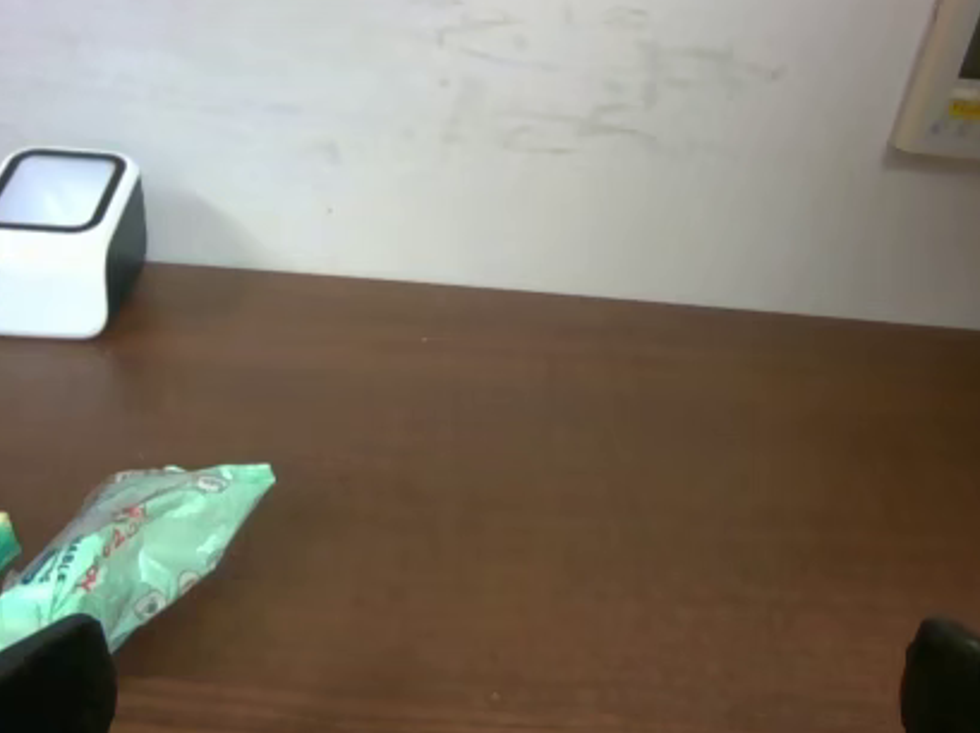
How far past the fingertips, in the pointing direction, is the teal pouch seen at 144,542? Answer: 16.4 centimeters
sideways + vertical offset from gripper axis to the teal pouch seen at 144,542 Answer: Left 13.2 centimeters, down 10.5 centimeters
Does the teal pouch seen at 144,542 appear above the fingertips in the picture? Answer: Yes
